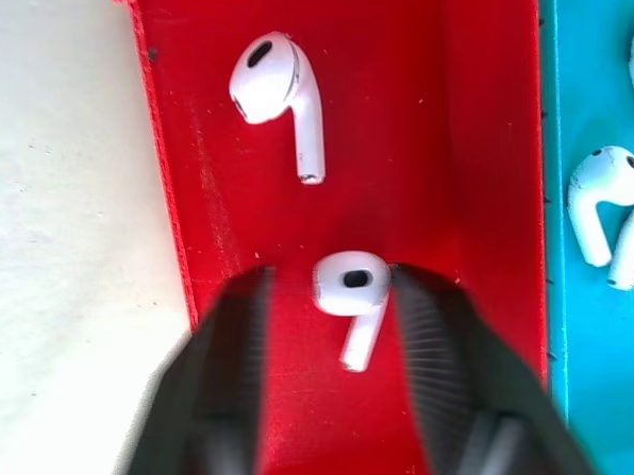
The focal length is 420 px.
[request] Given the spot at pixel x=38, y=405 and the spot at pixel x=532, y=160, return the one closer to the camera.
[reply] spot at pixel x=532, y=160
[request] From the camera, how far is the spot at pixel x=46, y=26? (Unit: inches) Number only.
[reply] 4
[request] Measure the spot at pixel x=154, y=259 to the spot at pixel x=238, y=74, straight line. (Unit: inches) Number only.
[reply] 2
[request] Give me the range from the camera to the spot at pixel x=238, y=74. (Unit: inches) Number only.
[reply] 4
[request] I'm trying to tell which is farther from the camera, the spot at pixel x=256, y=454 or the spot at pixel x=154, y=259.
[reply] spot at pixel x=154, y=259
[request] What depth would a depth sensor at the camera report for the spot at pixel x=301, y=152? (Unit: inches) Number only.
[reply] 4
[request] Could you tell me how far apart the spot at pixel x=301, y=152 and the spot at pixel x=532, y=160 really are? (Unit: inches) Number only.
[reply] 2
